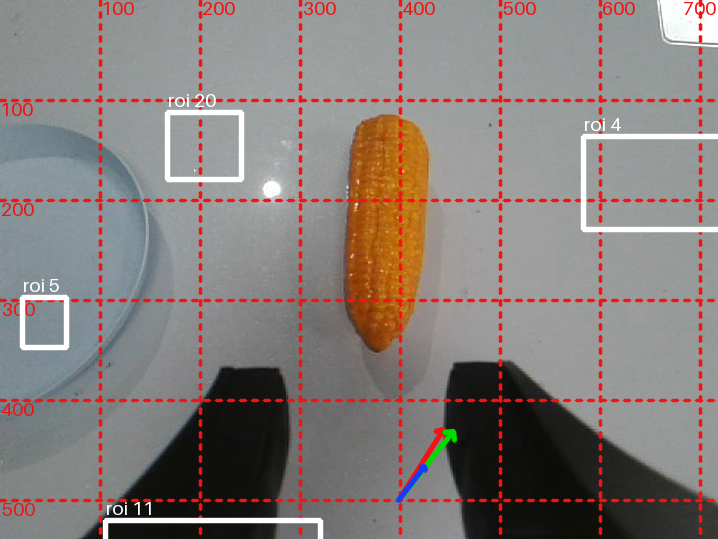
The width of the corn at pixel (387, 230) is 4.3 centimeters.
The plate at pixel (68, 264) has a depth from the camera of 32.9 centimeters.
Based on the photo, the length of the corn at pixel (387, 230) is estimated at 13.3 centimeters.
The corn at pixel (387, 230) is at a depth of 28.3 centimeters.
